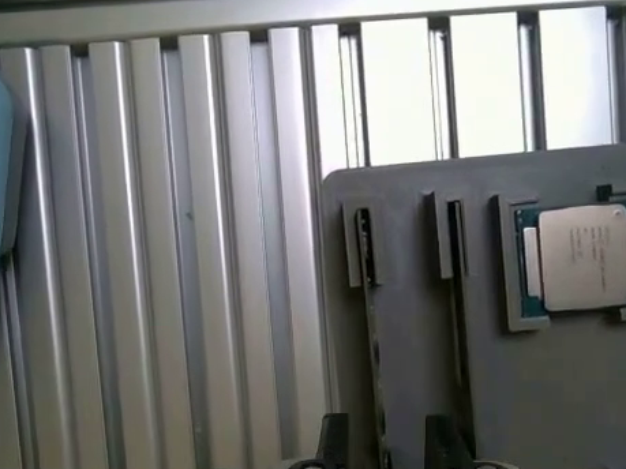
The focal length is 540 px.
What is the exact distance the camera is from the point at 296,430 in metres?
0.239

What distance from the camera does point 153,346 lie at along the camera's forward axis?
0.245 metres

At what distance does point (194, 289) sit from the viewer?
246 mm

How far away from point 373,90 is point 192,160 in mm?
86

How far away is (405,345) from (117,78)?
17.5cm

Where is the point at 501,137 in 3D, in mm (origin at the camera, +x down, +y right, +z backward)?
(-43, 84, -239)

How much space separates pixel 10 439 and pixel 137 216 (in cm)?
11.9

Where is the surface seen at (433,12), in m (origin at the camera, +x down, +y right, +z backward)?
(-0.098, 0.054, -0.243)

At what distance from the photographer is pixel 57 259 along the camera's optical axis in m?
0.250

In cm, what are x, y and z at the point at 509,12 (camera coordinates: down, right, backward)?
(-9.9, 8.8, -24.2)

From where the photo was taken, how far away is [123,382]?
0.245m

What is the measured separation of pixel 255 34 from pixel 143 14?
0.050 metres

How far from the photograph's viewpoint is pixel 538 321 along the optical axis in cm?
21.6

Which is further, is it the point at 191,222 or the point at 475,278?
the point at 191,222

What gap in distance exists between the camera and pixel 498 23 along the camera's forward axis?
241mm

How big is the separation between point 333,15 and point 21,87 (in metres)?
0.143

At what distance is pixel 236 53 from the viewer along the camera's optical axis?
0.815 feet

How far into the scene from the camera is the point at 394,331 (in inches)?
9.08

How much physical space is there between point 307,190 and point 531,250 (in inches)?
3.92
